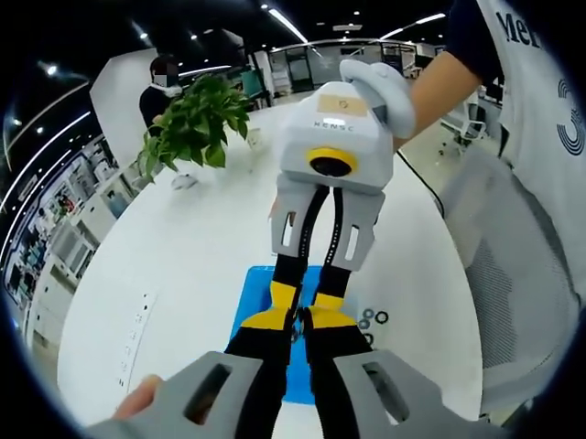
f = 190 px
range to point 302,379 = 17.8 centimetres.
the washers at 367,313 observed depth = 22.9 centimetres.
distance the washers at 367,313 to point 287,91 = 687.0 centimetres.
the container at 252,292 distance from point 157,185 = 84.9 centimetres.
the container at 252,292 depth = 24.8 centimetres.
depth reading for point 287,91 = 542.4 centimetres.
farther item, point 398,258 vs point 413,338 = Point 398,258.
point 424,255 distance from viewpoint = 26.7 centimetres.
